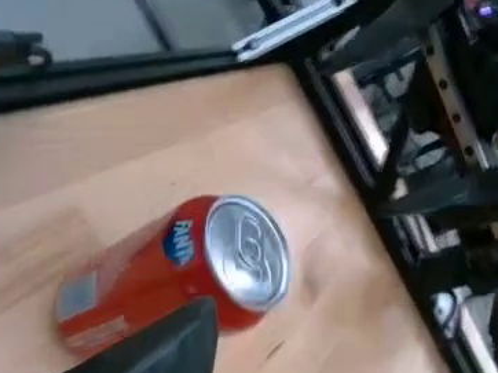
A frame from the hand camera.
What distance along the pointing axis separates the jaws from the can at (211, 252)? 70 mm
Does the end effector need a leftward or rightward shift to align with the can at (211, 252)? left
